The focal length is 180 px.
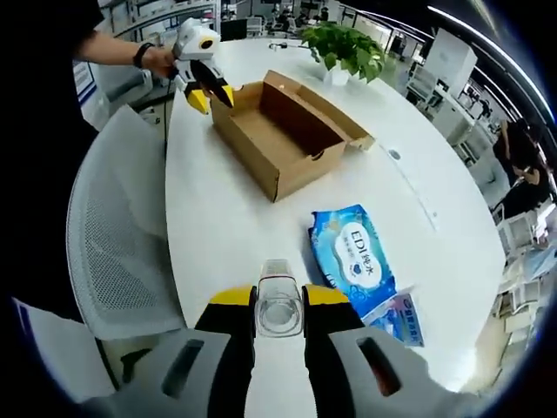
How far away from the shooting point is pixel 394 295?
8.72 inches

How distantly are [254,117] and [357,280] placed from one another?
1.460 feet

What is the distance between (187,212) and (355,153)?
403mm

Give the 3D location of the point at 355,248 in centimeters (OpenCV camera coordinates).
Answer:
(11.6, 6.5, 25.8)

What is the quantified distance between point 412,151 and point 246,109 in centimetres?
53.7

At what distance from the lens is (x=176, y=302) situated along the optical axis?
0.774ft

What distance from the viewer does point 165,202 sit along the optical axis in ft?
1.01

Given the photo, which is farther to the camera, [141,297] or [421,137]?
[421,137]

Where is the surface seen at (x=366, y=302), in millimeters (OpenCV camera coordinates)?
(126, 139, 216)

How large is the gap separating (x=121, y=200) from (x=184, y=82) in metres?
0.22

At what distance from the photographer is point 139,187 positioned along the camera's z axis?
0.904ft

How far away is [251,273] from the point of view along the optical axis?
0.27 metres

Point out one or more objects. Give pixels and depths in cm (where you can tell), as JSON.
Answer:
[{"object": "white table", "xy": [226, 226], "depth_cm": 30.0}, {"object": "clear bottle", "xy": [278, 307]}, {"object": "open box", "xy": [282, 131], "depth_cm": 42.7}]

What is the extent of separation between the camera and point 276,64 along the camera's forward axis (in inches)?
27.94

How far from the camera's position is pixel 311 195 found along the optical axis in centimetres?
34.6

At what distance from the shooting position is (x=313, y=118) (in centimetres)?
34.6

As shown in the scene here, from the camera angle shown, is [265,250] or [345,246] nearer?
[345,246]

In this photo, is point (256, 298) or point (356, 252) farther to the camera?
point (356, 252)
